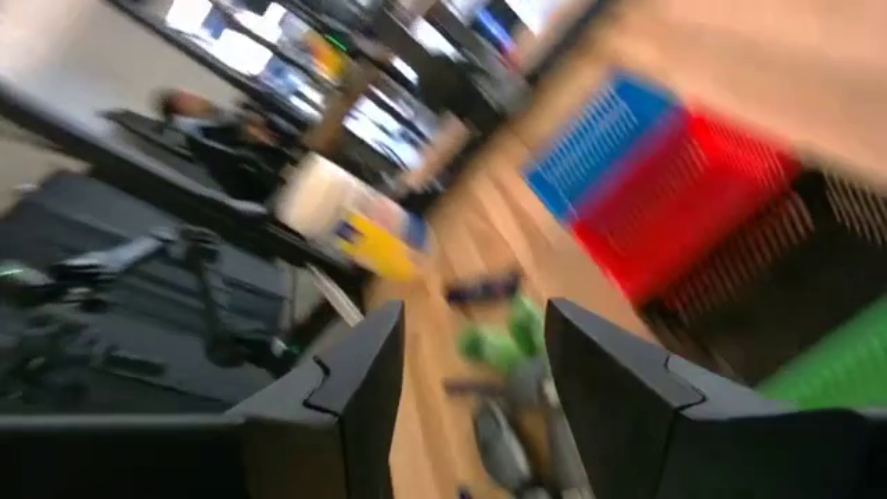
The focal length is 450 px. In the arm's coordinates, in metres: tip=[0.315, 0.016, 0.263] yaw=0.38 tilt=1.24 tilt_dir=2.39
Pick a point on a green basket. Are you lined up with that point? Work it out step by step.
Green basket: at (836, 374)
Spot straight below the gripper: (852, 482)
Error right in the image ≈ 0.019 m (as if seen from straight overhead; perspective puts the point's pixel left of the landing spot)
Error up in the image ≈ 0.057 m
Image right, in the arm's axes = (cos(yaw), sin(yaw)) = (cos(0.38), sin(0.38)) = (0.929, 0.371)
Image up, in the arm's axes = (-sin(yaw), cos(yaw)) = (-0.371, 0.929)
Move = error right × image right + error up × image up = 0.019 × (0.929, 0.371) + 0.057 × (-0.371, 0.929) = (-0.003, 0.060) m
New position = tip + move = (0.315, 0.016) + (-0.003, 0.060) = (0.312, 0.076) m
Length of the move = √((-0.003)² + 0.060²) = 0.060 m
Lined up (within 0.02 m)? 0.060 ≥ 0.02, so no
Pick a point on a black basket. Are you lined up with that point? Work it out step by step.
Black basket: at (793, 275)
Spot straight below the gripper: (852, 482)
Error right in the image ≈ 0.026 m (as if seen from straight overhead; perspective puts the point's pixel left of the landing spot)
Error up in the image ≈ 0.127 m
Image right, in the arm's axes = (cos(yaw), sin(yaw)) = (cos(0.38), sin(0.38)) = (0.929, 0.371)
Image up, in the arm's axes = (-sin(yaw), cos(yaw)) = (-0.371, 0.929)
Move = error right × image right + error up × image up = 0.026 × (0.929, 0.371) + 0.127 × (-0.371, 0.929) = (-0.023, 0.128) m
New position = tip + move = (0.315, 0.016) + (-0.023, 0.128) = (0.292, 0.144) m
Length of the move = √((-0.023)² + 0.128²) = 0.130 m
Lined up (within 0.02 m)? 0.130 ≥ 0.02, so no
